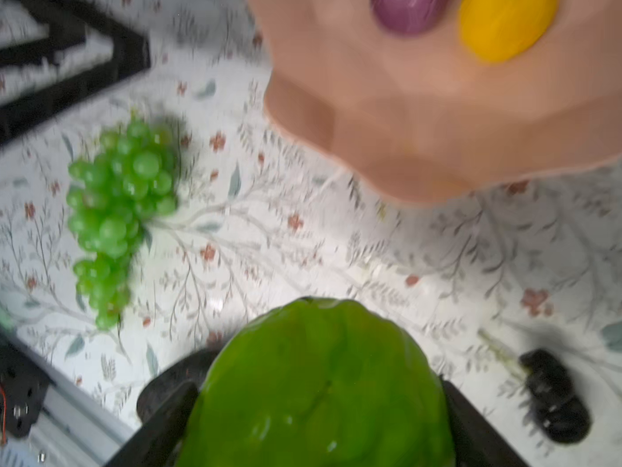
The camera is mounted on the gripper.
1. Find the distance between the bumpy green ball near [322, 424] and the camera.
about 2.4 in
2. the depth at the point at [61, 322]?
about 12.9 in
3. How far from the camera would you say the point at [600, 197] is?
about 7.3 in
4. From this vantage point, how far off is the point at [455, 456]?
about 3.1 in
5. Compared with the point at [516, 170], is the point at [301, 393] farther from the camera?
no
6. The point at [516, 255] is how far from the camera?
about 7.9 in
